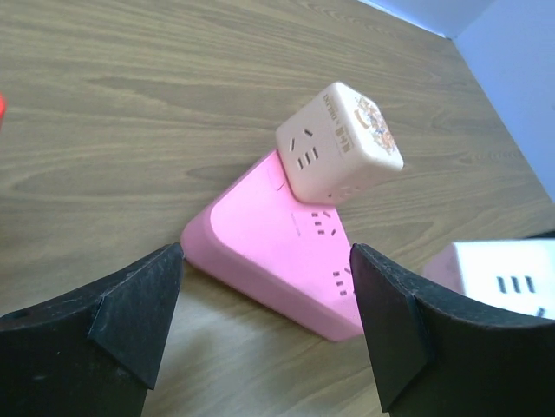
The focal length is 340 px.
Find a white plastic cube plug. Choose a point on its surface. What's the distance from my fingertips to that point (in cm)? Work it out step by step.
Where the fingertips would meet: pixel (266, 250), depth ≈ 14.9 cm
White plastic cube plug: pixel (338, 149), depth ≈ 19.4 cm
Forward = object depth − fingertip depth = 19.4 − 14.9 = 4.5 cm
Right of the fingertips ≈ 3.9 cm
Down from the fingertips ≈ -5.3 cm
Distance = √(forward² + right² + down²) = √(4.5² + 3.9² + (-5.3)²) = 8.0 cm
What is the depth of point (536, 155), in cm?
66.4
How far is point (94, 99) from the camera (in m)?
0.218
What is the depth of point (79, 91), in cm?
21.4
